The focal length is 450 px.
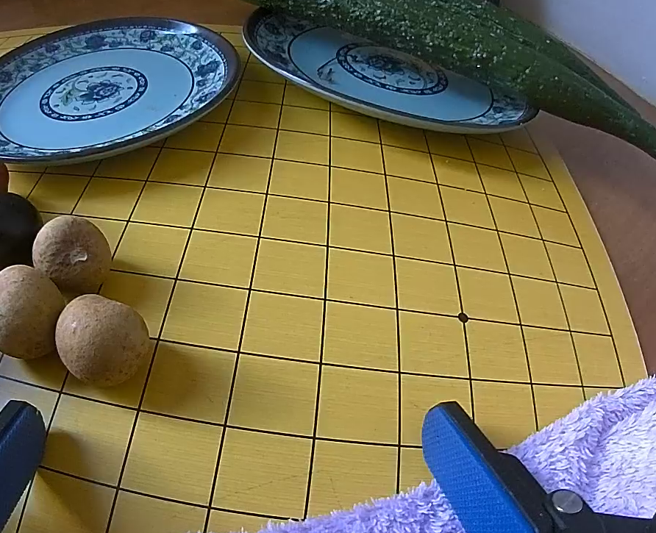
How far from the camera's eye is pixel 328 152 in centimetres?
19.1

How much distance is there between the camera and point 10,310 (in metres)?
0.09

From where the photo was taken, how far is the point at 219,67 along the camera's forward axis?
0.21m

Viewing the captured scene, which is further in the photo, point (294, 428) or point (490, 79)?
point (490, 79)

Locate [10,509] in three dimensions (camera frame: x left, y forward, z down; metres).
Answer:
(0.064, 0.068, 0.053)

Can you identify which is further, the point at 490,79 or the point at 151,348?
the point at 490,79

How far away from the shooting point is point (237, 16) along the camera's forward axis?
0.29m

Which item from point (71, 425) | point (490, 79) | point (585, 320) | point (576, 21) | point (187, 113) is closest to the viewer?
point (71, 425)

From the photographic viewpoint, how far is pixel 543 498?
7.1cm

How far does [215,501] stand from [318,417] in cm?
3.5

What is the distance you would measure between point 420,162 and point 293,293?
0.10 m

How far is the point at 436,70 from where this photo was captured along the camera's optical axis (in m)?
0.26

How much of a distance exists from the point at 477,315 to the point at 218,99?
0.432ft

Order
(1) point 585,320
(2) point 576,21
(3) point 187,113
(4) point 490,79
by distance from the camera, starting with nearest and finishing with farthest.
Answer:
(1) point 585,320, (3) point 187,113, (4) point 490,79, (2) point 576,21

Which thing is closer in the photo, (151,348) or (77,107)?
(151,348)

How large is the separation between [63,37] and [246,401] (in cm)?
24.4

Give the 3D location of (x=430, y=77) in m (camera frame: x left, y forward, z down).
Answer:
(-0.064, 0.248, -0.110)

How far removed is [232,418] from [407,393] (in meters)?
0.05

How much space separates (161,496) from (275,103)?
0.590 ft

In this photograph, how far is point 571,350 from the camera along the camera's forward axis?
147 millimetres

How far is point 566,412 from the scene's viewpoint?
0.429ft

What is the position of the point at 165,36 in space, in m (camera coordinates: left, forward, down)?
(0.090, 0.230, -0.138)

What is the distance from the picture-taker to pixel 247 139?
18.9 centimetres
